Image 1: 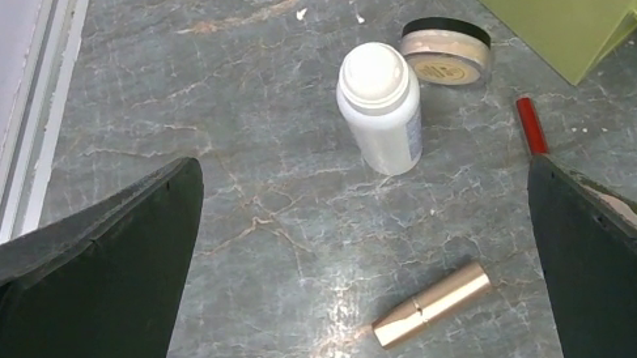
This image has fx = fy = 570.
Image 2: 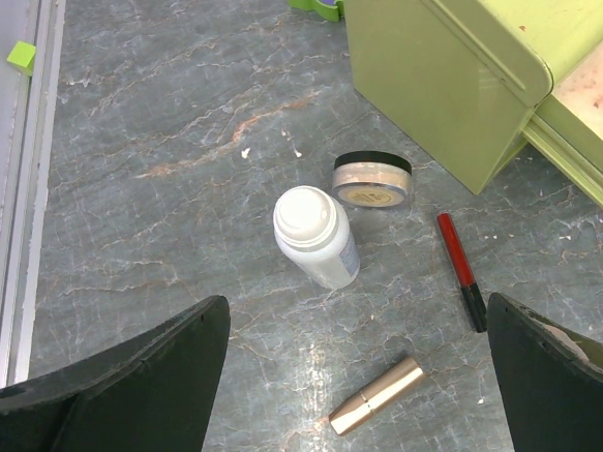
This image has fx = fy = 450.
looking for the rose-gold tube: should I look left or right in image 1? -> Right.
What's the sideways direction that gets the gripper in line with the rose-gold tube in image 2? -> Right.
